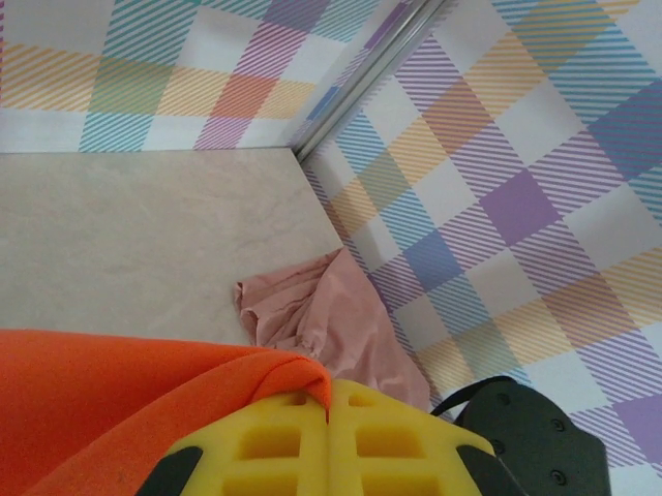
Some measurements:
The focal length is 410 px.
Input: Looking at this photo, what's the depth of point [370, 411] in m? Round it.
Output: about 0.07 m
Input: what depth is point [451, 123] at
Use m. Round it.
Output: about 0.65 m
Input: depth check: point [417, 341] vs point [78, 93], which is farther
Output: point [417, 341]
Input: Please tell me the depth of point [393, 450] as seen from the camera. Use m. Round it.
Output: about 0.07 m
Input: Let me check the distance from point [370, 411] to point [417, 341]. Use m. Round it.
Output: about 0.74 m
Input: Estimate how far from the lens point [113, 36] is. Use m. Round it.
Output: about 0.43 m
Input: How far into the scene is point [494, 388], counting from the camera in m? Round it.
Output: about 0.20 m
